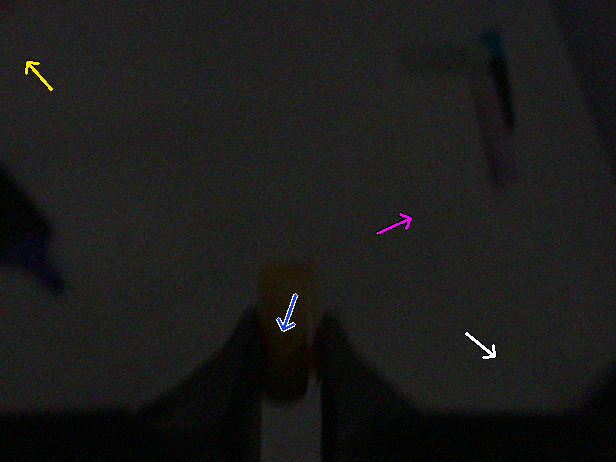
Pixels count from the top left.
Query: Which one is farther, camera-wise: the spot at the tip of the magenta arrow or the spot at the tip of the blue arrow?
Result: the spot at the tip of the magenta arrow
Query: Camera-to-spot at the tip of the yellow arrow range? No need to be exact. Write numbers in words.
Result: twenty-three centimetres
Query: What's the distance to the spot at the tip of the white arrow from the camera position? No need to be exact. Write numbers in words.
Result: thirty-five centimetres
